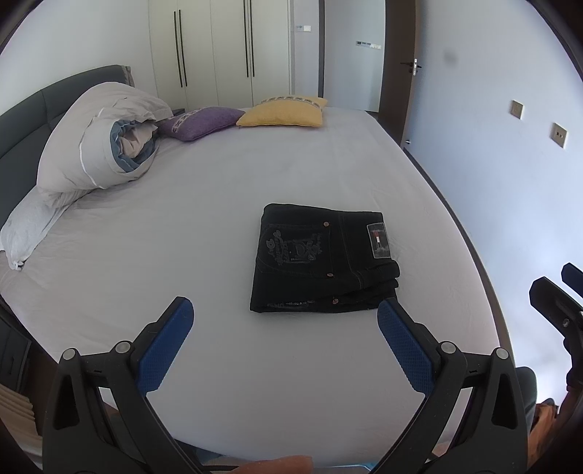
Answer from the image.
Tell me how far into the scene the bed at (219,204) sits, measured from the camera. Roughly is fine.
24 in
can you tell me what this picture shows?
a folded black garment lies in the middle of a white bed, with a bundled-up comforter and purple and yellow pillows near the far end and dark gripper fingers at the bottom of the view.
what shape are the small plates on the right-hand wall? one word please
square
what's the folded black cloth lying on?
a bed with a white sheet
